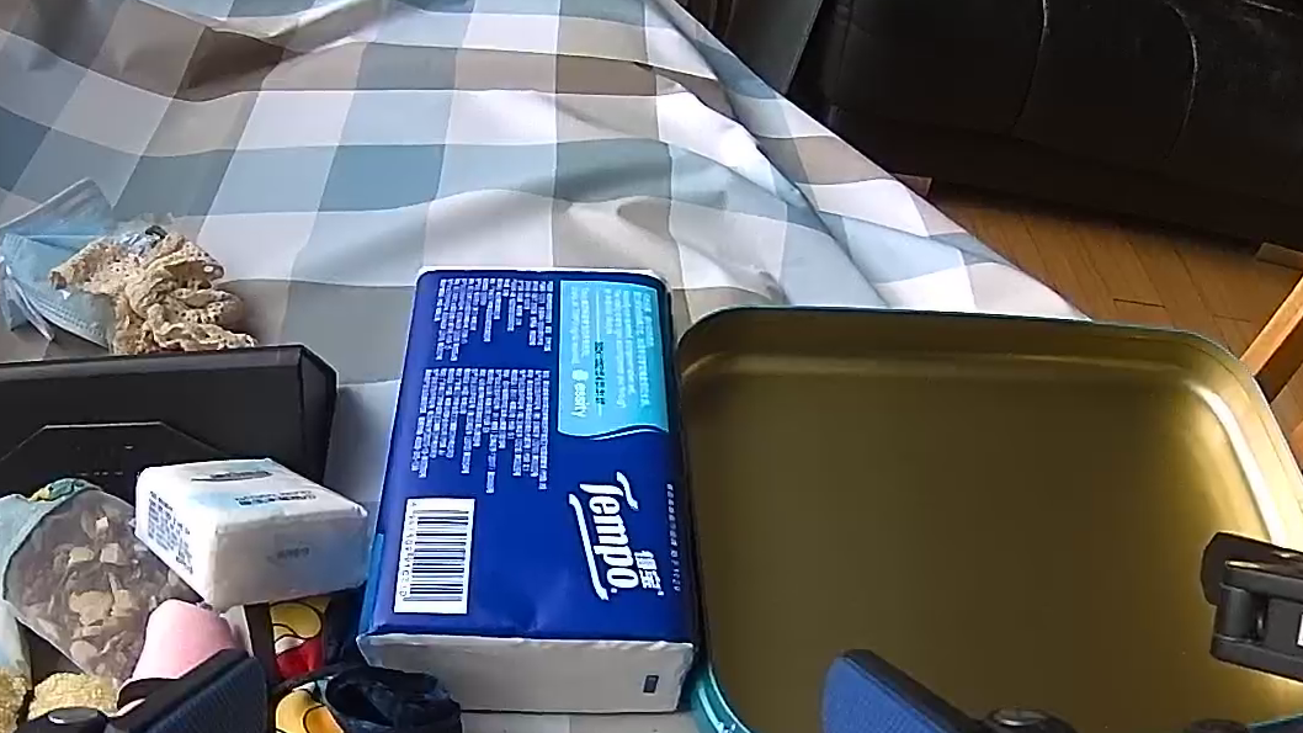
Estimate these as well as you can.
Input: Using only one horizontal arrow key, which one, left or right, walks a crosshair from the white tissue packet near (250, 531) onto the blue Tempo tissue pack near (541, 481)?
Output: Right.
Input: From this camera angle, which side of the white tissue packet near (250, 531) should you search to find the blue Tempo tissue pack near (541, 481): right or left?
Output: Right.
